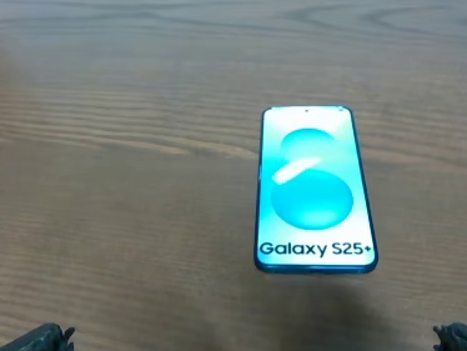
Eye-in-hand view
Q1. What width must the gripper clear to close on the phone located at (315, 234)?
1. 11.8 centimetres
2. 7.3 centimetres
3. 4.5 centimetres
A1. 2. 7.3 centimetres

